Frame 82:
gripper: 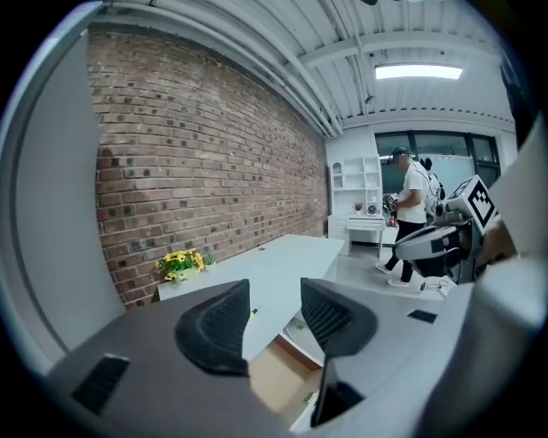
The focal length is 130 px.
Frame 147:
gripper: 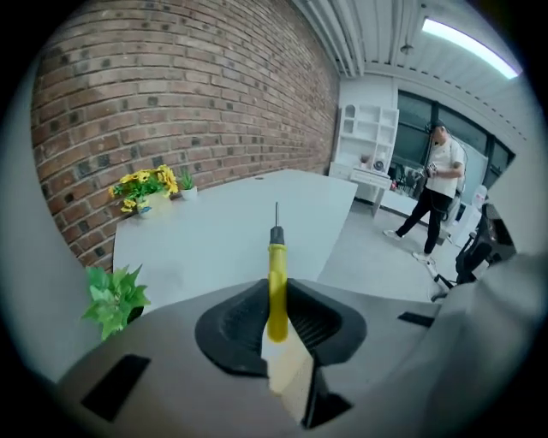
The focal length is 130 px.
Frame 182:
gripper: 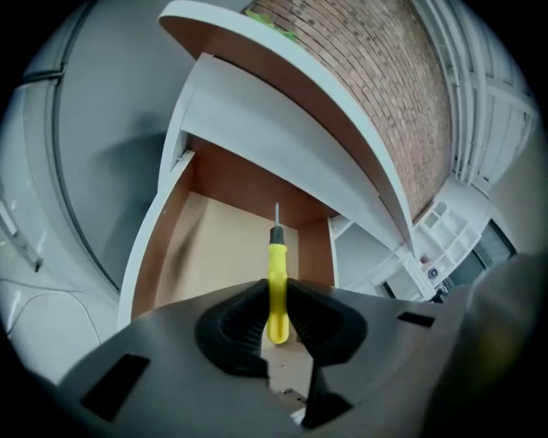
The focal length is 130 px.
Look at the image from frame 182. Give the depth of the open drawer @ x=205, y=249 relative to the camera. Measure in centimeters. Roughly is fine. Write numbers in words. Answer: Nineteen centimetres.
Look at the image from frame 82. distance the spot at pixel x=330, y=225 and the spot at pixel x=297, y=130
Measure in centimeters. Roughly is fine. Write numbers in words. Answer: One hundred sixty-nine centimetres.
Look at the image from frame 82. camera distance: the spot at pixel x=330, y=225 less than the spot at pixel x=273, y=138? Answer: No.
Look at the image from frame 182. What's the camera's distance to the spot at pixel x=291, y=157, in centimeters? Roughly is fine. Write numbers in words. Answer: Fourteen centimetres.
